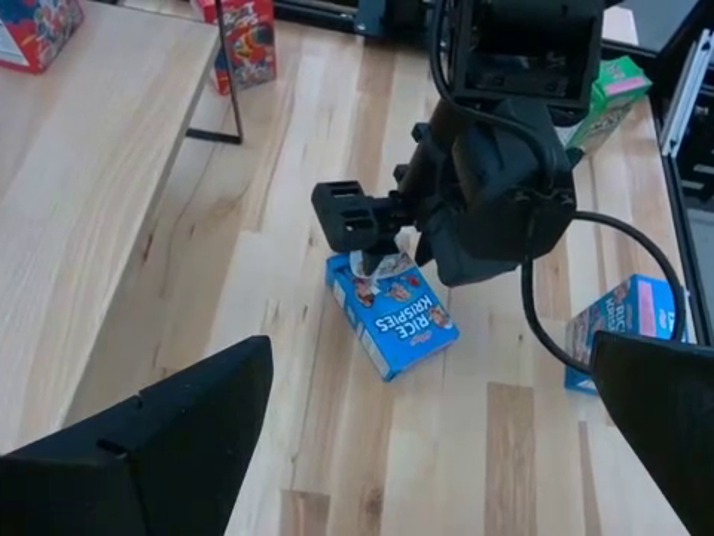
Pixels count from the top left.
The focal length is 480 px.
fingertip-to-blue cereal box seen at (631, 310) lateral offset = Right by 7.5 in.
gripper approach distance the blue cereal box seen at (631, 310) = 10.4 in.
